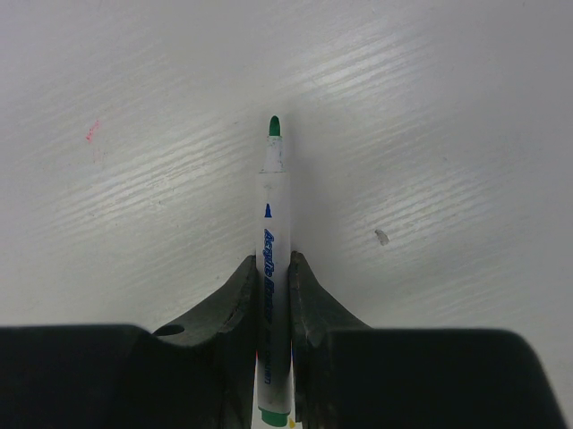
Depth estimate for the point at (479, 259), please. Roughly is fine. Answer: 15 cm
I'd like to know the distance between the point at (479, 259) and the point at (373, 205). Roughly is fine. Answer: 5 cm
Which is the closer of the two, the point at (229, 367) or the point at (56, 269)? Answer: the point at (229, 367)
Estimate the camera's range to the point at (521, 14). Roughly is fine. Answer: 12 cm
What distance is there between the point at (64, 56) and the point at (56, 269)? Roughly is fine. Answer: 9 cm
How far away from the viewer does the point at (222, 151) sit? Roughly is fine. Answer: 14 cm
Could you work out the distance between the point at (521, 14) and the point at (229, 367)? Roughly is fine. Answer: 15 cm
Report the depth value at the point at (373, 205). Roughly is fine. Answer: 14 cm
